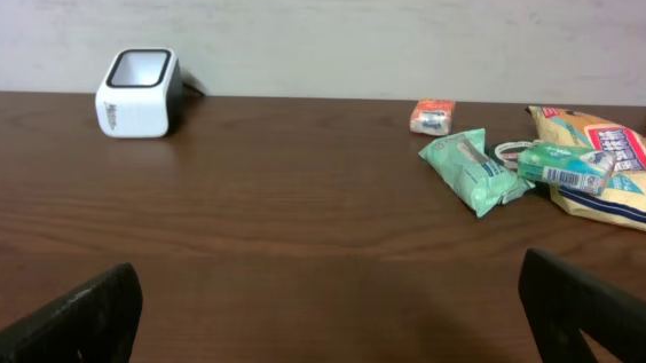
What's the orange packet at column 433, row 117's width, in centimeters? roughly 5.3 centimeters
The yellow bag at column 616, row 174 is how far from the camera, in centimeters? roughly 36.5 centimeters
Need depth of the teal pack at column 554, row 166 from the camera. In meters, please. roughly 0.348 meters
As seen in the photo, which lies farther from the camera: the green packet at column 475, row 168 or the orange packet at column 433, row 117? the orange packet
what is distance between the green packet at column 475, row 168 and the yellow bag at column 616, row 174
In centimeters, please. roughly 13.6 centimeters
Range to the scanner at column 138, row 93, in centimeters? roughly 46.2 centimeters
